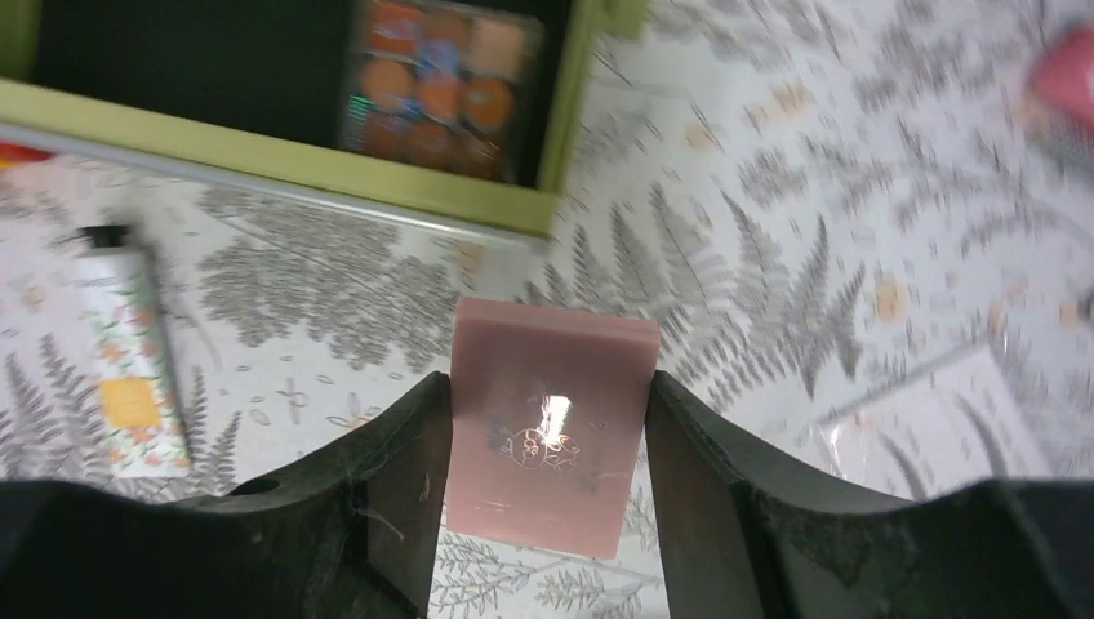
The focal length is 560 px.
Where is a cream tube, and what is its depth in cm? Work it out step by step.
Pixel: (146, 439)
Endpoints: (102, 226), (153, 476)
Apparent size = √((153 − 102)² + (476 − 226)²) = 255 px
True size ≈ 11.4 cm
Depth = focal length × true size / apparent size = 560 × 11.4 / 255 = 25.0 cm
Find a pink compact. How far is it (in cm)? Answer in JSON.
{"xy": [552, 366], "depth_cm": 13.7}
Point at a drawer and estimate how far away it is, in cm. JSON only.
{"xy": [183, 89], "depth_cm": 22.7}
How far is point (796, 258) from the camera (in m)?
0.240
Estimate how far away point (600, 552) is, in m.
0.156
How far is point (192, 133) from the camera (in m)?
0.174
